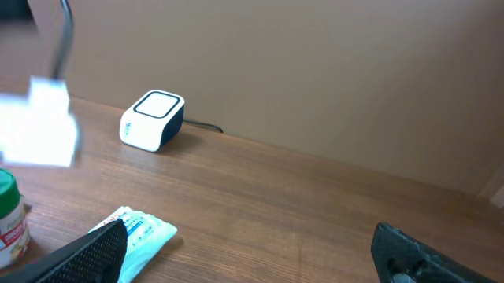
The jar — how far ahead of the fingertips along the approach axis?
=> The jar is 108 mm ahead.
Does the jar appear on the right-hand side relative to the gripper? Yes or no?
=> No.
which way in the cam pic up or down so the jaws face the jar
=> Down, toward the jar.
